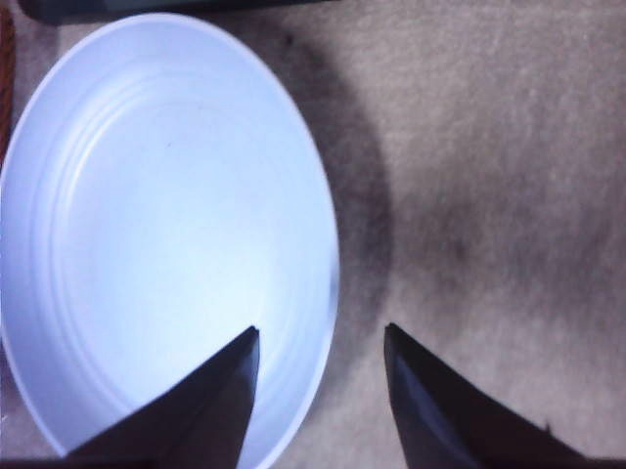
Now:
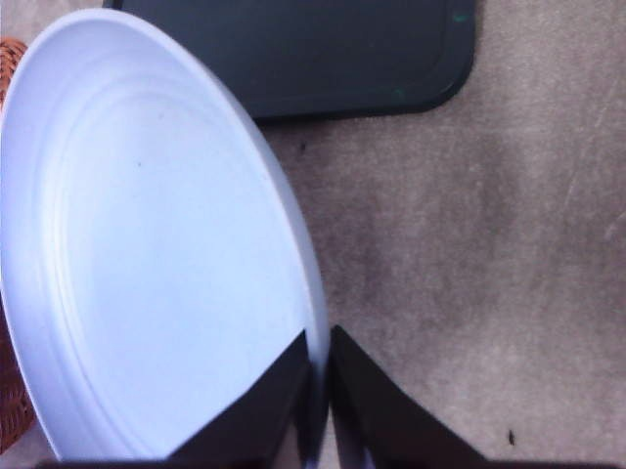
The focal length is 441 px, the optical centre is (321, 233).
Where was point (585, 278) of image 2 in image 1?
out of view
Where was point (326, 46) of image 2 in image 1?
out of view
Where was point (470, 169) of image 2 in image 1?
[522, 72]
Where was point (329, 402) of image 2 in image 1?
on the gripper
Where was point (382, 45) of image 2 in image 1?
out of view
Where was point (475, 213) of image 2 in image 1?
[525, 136]
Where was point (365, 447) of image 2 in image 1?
on the gripper
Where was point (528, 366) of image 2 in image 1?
[580, 344]
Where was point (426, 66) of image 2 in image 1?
out of view
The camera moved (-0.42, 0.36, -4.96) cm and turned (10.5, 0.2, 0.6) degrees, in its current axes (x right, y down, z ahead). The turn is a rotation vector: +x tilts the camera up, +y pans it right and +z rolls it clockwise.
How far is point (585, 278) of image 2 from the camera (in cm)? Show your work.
In image 1: out of view, so can't triangulate
Estimated depth ≈ 16.9 cm
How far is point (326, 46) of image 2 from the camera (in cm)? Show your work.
In image 1: out of view, so can't triangulate
Estimated depth ≈ 23.2 cm
